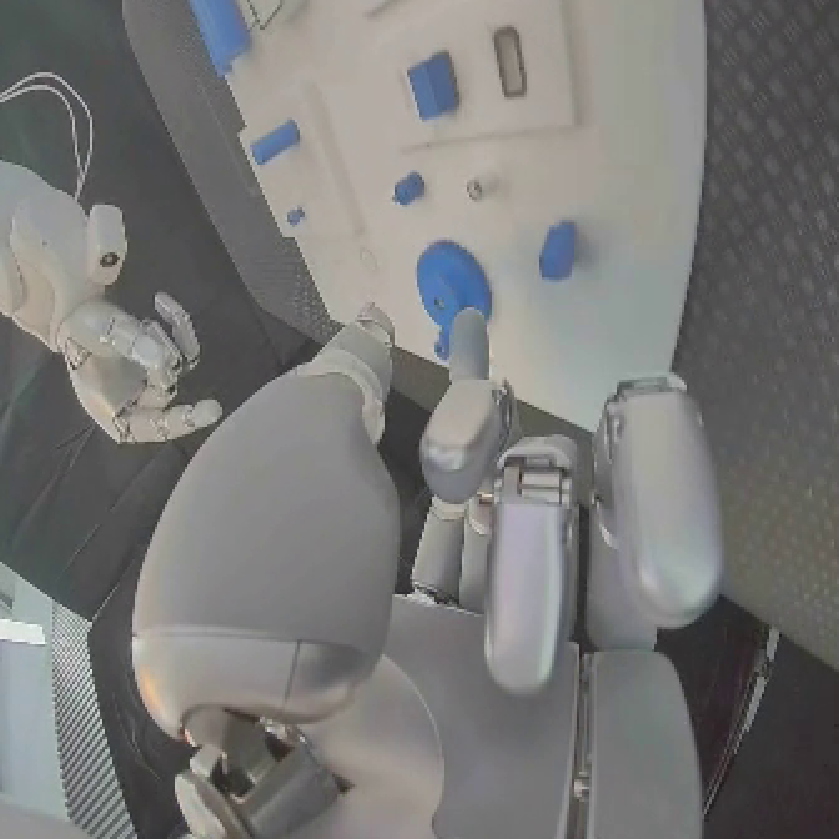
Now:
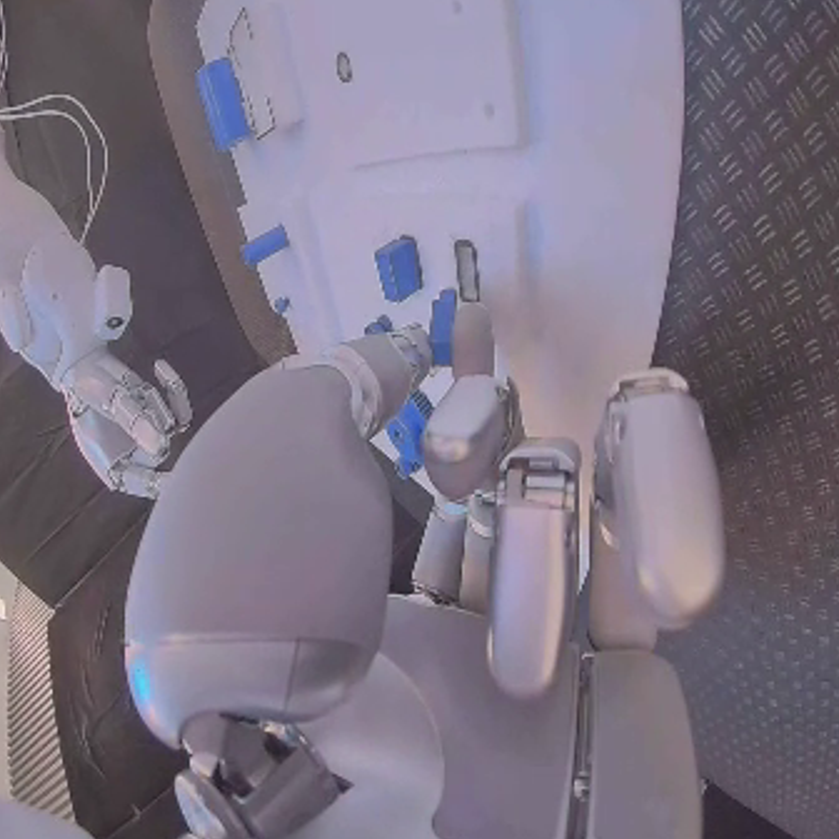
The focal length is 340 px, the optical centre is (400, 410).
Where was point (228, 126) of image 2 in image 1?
[225, 36]
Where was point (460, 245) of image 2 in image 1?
[501, 37]
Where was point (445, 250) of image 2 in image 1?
[482, 52]
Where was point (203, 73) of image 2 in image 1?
out of view
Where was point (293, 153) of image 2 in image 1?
[299, 37]
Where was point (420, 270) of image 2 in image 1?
[456, 84]
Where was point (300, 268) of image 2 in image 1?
[314, 159]
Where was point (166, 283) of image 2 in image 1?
[165, 268]
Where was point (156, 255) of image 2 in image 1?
[152, 242]
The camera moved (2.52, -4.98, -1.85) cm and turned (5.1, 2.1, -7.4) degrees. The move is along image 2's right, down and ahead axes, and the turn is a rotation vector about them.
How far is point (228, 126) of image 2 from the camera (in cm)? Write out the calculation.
Same point in image 1: (225, 36)
Lens distortion: too large to triangulate
Depth by eye ≈ 21.4 cm
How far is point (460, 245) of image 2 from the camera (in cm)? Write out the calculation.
Same point in image 1: (501, 37)
Lens distortion: too large to triangulate
Depth by eye ≈ 13.2 cm
